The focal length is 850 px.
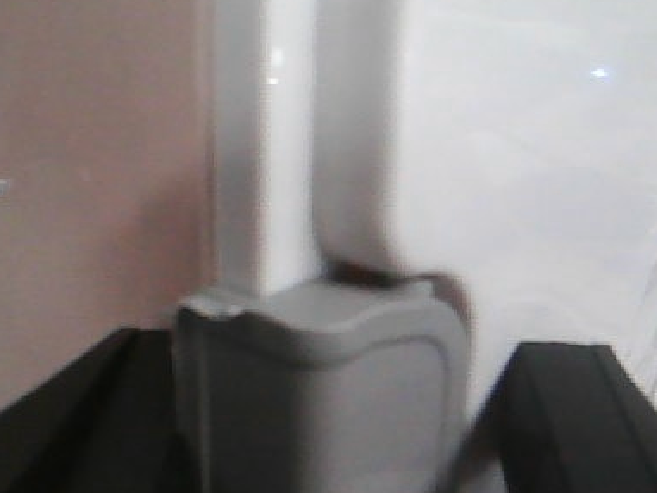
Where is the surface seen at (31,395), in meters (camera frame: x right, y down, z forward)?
(-0.031, 0.016, 0.092)

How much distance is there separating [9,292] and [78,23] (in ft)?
0.170

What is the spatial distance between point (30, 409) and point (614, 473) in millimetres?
58

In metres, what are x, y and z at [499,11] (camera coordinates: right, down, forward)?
(0.020, -0.027, 0.097)

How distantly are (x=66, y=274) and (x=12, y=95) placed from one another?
0.084 ft

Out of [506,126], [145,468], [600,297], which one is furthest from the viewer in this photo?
[600,297]

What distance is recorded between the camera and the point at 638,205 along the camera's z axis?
13.5 cm

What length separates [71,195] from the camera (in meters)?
0.113

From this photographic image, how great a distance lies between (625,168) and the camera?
4.79 inches

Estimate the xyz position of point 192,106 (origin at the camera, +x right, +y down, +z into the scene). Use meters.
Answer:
(-0.015, -0.015, 0.092)

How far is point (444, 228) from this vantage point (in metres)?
0.101

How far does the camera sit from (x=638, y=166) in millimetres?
126

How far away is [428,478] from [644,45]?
64 mm

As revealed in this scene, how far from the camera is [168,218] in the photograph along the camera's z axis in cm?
10.1

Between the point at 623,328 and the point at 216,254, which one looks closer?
the point at 216,254

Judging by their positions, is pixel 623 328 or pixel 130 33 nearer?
pixel 130 33

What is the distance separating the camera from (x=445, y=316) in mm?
98

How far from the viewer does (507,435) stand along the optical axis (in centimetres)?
11.0

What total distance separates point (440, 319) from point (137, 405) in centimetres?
3.5

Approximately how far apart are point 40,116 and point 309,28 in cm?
4.4

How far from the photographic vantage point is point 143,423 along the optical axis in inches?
3.59

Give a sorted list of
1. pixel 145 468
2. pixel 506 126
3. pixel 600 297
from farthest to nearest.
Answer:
1. pixel 600 297
2. pixel 506 126
3. pixel 145 468

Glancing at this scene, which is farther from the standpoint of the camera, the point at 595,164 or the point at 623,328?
the point at 623,328
